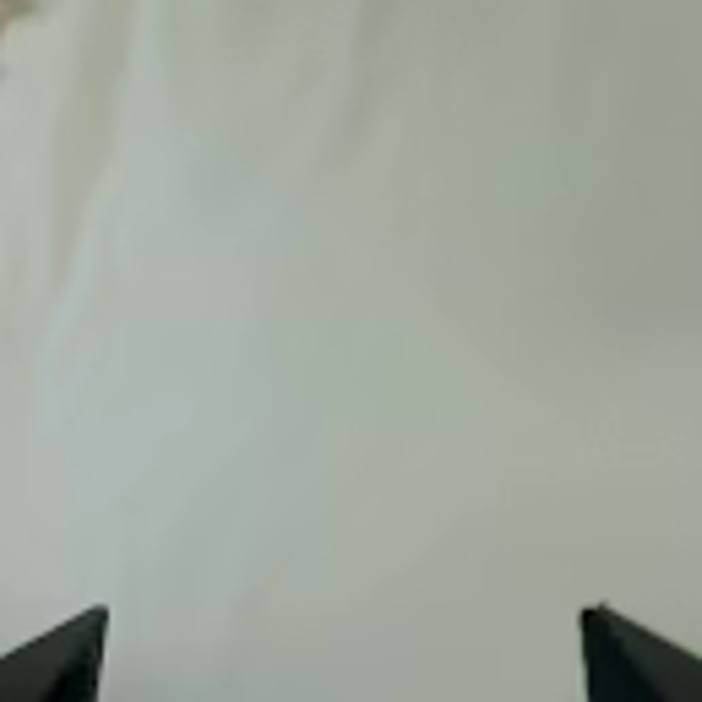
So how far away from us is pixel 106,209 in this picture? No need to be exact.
Its depth is about 16 in.

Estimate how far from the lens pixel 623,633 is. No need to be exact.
The depth is 7 in.

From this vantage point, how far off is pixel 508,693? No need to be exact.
Approximately 12 in.

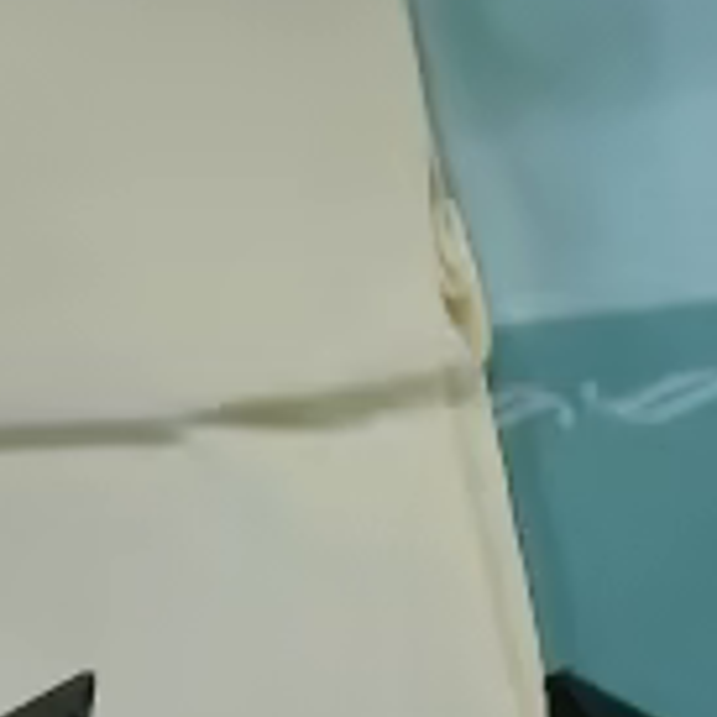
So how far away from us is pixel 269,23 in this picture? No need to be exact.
Its depth is about 10 in.

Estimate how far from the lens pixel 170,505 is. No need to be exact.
The depth is 12 in.

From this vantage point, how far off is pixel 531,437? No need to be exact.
Approximately 10 in.

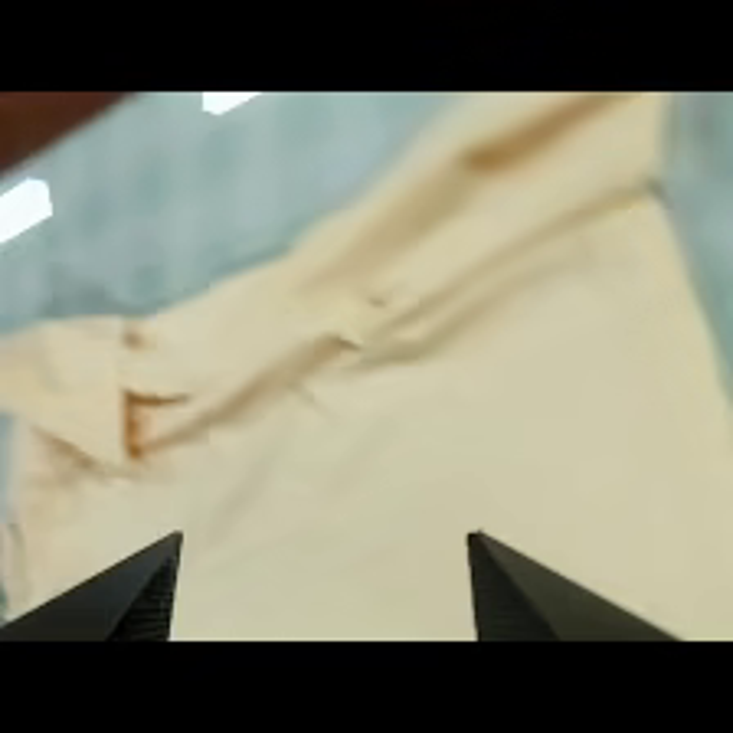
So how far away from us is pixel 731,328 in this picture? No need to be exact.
Its depth is about 11 in.

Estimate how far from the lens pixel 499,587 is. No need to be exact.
The depth is 7 in.

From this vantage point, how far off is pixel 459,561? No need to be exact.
Approximately 14 in.

